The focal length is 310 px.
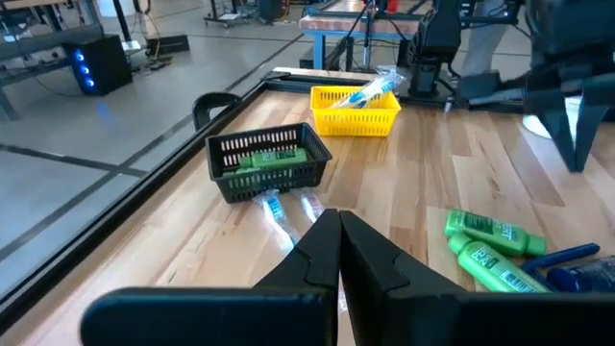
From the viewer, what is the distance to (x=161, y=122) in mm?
2559

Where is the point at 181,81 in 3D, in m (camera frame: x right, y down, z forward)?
(-1.407, -1.036, 3.395)

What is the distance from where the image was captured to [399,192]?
0.431m

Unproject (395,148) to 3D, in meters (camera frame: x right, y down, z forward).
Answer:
(0.147, -0.047, 0.531)

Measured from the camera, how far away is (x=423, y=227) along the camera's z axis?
0.377 meters

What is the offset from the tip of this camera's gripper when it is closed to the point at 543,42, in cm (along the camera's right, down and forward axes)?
(19.3, -13.5, 15.8)

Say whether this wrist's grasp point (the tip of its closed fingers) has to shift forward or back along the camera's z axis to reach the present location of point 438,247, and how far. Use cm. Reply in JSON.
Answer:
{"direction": "forward", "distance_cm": 24.1}

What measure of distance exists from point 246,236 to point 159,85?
135.68 inches

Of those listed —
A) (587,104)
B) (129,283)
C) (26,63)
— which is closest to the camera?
(587,104)

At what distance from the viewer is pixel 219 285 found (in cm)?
31.2

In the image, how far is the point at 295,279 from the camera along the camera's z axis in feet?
0.201

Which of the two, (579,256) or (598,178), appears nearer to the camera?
(579,256)

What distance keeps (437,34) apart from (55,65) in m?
3.835

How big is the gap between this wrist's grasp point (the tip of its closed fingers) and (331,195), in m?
0.320

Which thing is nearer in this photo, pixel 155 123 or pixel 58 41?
pixel 155 123

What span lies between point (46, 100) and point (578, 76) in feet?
12.839

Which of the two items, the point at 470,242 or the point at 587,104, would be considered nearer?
the point at 587,104

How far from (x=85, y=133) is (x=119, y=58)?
113.1 cm

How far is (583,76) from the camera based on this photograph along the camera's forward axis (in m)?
0.272

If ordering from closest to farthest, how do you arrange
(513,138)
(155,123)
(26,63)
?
(513,138), (155,123), (26,63)

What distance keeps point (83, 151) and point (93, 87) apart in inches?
43.92

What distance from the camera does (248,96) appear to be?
0.681m

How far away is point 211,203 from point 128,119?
8.715 feet

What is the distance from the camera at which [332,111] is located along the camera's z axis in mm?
529

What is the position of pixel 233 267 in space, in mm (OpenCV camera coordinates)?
(-81, 98, 330)

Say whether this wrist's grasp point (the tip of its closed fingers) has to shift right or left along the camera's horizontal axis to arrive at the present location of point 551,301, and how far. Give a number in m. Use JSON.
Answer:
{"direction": "right", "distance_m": 0.017}

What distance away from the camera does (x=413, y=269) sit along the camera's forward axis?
65mm
